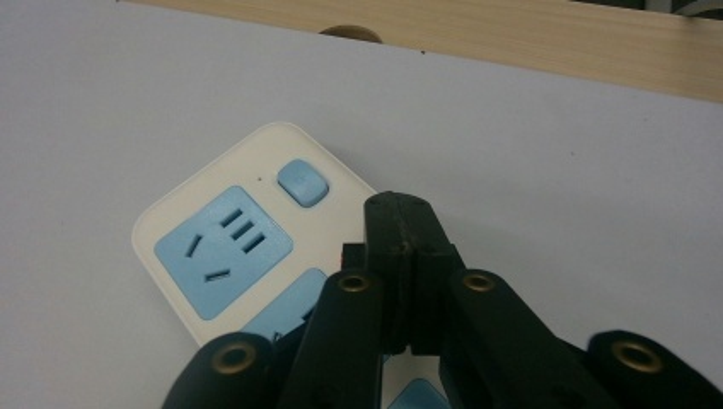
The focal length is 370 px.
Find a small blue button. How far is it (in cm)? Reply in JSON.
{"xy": [304, 183], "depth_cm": 12.6}
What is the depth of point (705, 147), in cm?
15.8
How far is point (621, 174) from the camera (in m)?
0.15
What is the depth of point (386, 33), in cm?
21.3
